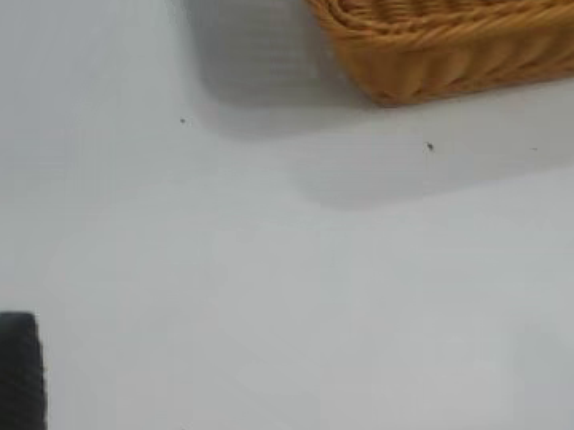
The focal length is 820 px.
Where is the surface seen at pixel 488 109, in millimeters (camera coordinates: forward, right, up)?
(440, 109, 57)

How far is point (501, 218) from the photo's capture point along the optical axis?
401 mm

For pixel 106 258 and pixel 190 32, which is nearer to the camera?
pixel 106 258

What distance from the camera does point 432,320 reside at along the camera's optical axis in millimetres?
370

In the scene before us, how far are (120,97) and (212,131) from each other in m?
0.057

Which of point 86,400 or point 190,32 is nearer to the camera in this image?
point 86,400

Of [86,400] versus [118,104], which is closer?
[86,400]

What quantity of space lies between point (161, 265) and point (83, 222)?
4.7 centimetres

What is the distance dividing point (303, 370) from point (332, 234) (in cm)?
7.1

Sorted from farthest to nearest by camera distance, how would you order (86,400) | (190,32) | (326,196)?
1. (190,32)
2. (326,196)
3. (86,400)

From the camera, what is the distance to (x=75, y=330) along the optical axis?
0.374 meters

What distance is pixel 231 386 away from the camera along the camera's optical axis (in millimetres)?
357

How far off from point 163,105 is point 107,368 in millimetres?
152

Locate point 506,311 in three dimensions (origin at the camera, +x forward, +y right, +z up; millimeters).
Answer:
(372, 100, -44)

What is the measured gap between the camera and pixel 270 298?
37.9cm

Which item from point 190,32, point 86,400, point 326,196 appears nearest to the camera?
point 86,400

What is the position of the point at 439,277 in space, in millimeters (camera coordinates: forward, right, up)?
(383, 71, -29)

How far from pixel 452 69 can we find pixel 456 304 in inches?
4.62

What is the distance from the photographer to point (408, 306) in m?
0.375

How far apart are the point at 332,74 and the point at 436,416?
20.0 cm

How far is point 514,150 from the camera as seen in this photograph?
42.4 cm

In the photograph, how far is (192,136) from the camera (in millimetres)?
436

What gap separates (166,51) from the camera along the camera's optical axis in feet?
1.552
